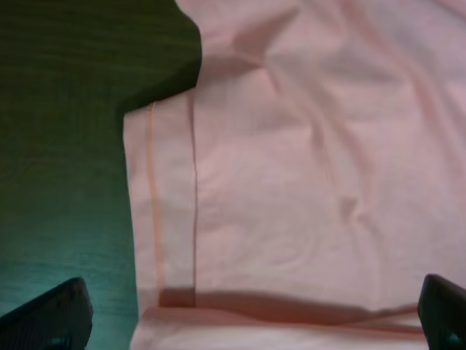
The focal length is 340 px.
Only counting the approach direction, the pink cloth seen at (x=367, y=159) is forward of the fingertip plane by 0.127 meters.
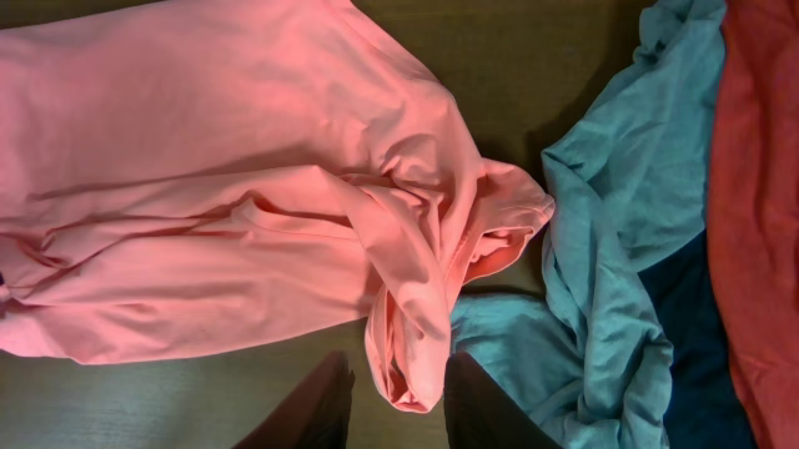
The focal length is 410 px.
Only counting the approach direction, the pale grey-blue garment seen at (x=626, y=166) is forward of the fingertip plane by 0.226 meters.
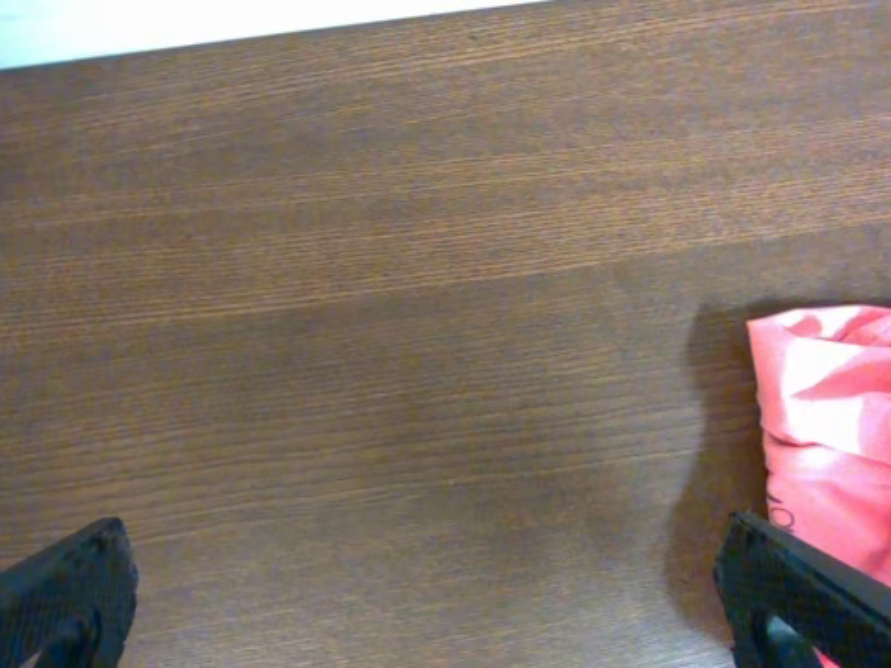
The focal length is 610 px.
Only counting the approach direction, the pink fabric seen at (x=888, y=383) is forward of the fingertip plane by 0.182 meters.
